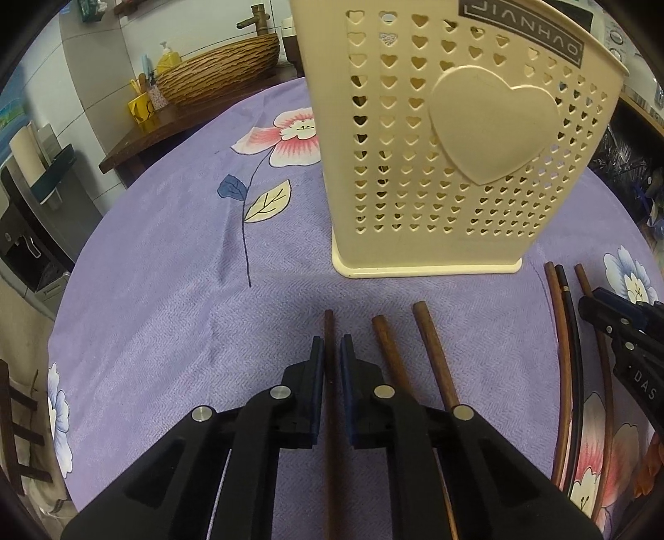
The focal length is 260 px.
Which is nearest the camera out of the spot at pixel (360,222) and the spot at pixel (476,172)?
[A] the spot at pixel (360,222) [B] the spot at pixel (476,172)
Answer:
B
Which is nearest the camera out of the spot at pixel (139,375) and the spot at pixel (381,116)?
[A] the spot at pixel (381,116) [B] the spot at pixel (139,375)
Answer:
A
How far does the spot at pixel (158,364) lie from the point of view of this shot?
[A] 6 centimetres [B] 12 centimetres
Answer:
B
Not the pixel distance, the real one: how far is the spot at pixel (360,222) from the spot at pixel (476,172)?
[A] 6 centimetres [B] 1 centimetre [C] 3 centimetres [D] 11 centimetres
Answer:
A
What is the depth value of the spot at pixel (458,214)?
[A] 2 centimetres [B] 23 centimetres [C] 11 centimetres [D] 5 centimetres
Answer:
C
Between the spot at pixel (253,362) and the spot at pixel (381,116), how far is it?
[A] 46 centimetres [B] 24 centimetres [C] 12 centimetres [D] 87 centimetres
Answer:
C
